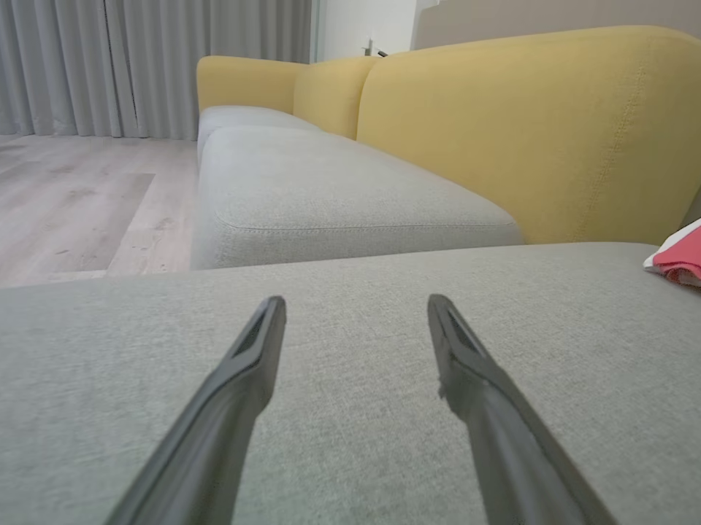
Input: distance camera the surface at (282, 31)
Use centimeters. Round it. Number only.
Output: 313
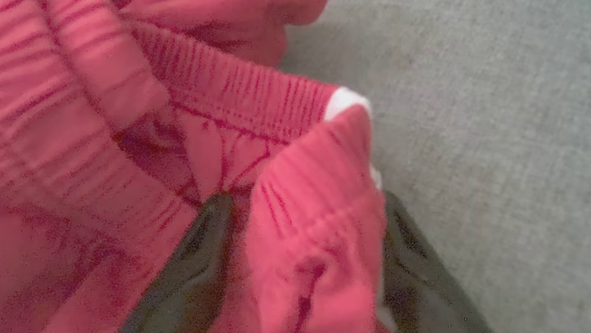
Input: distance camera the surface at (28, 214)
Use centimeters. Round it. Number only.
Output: 8
